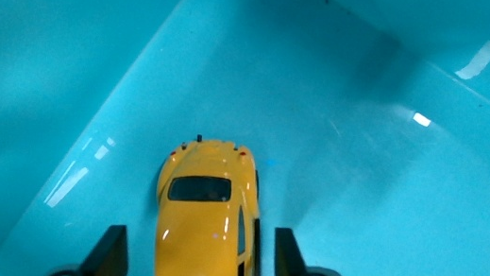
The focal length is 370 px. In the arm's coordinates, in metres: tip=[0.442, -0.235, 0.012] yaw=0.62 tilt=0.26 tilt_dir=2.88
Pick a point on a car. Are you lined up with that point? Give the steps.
Car: pixel (206, 242)
Spot straight below the gripper: (202, 244)
Gap right in the picture ~ 0.007 m
Gap up in the picture ~ 0.006 m
Picture right, in the arm's axes = (cos(yaw), sin(yaw)) = (cos(0.62), sin(0.62)) = (0.814, 0.581)
Picture up, in the arm's axes = (-sin(yaw), cos(yaw)) = (-0.581, 0.814)
Move = gap right * picture right + gap up * picture up = 0.007 * (0.814, 0.581) + 0.006 * (-0.581, 0.814) = (0.002, 0.009) m
Goal = tip + move = (0.442, -0.235) + (0.002, 0.009) = (0.444, -0.226) m
Length of the move = sqrt(0.002**2 + 0.009**2) = 0.009 m
Lined up (within 0.02 m)? 0.009 < 0.02, so yes
